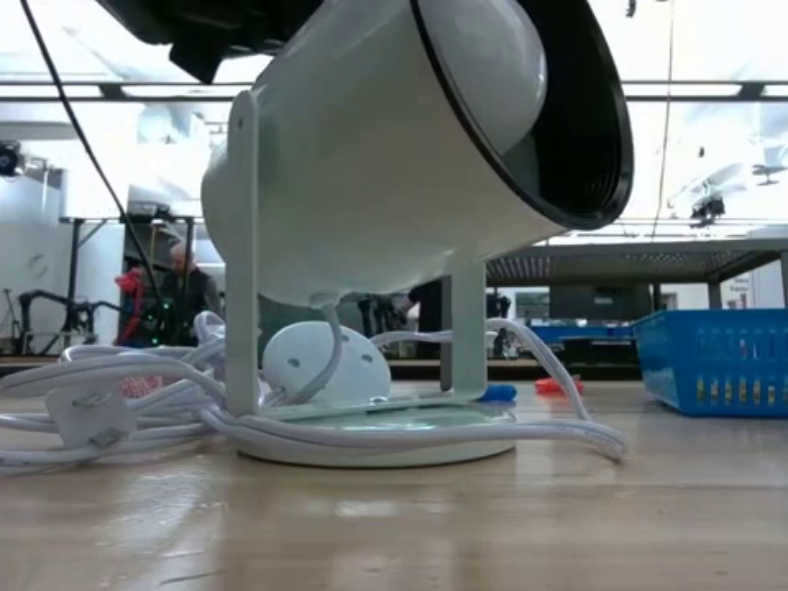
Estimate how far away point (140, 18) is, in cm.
40.1
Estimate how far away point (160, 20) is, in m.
0.41
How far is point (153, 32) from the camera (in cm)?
41.8
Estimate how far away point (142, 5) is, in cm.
38.8
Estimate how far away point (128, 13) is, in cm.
39.5
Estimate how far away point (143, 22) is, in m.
0.41
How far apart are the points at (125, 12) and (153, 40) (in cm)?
3.4
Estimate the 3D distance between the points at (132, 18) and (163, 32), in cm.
2.4
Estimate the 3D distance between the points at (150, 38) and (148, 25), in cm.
1.8
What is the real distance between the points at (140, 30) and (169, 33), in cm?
2.1
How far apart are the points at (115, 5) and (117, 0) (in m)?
0.009
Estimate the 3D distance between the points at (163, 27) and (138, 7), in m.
0.03
